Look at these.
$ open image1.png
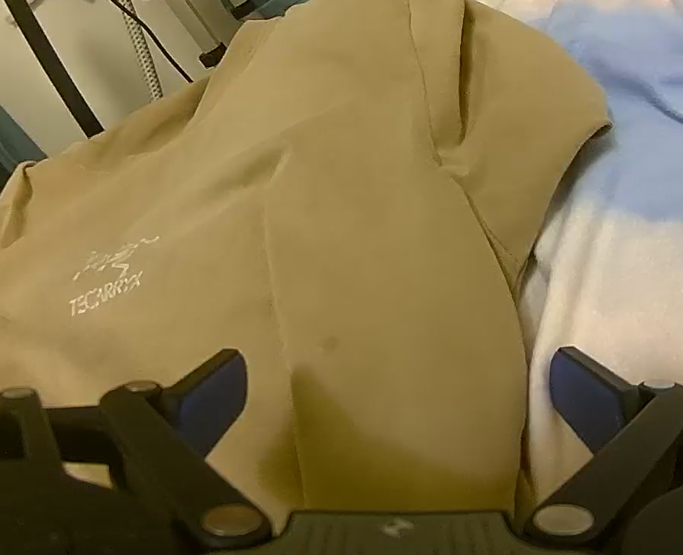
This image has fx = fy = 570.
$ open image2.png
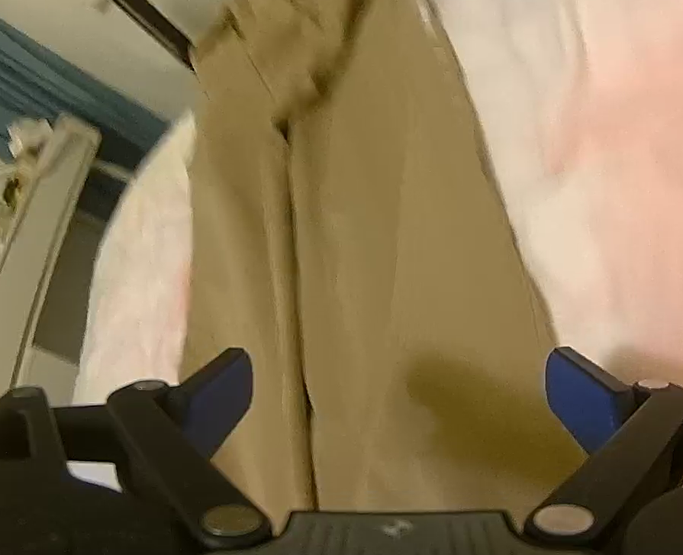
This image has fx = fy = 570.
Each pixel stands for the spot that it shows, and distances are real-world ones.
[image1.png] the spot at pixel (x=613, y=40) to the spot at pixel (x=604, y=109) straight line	6 cm
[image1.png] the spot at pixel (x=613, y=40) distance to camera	22 cm
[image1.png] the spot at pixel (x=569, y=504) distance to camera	6 cm
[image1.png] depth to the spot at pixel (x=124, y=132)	39 cm
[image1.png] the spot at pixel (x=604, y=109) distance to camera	19 cm
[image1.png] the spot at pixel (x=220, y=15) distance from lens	98 cm
